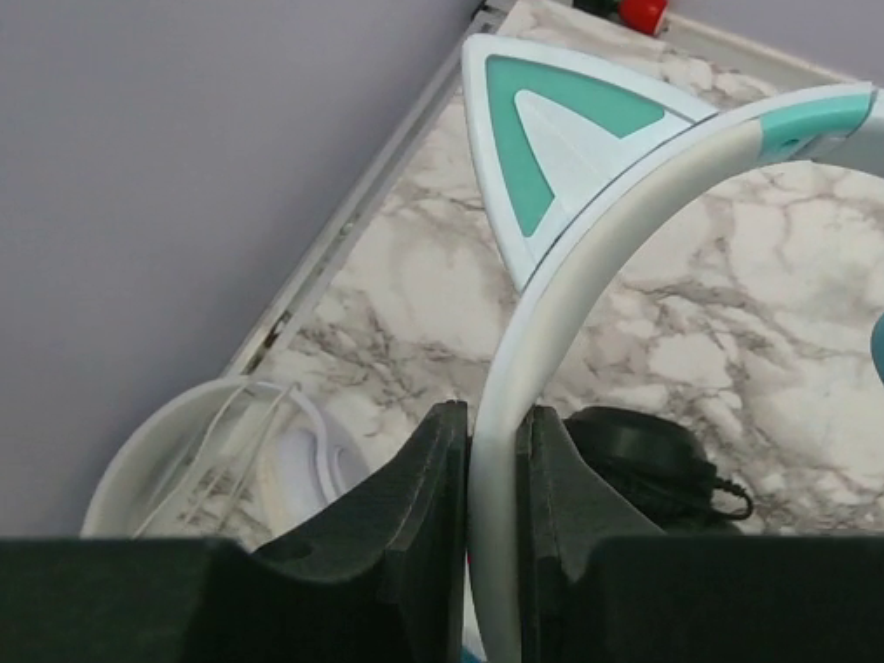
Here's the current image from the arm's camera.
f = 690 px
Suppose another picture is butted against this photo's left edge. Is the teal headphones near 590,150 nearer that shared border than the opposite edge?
no
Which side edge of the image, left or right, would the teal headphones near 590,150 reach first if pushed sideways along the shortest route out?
right
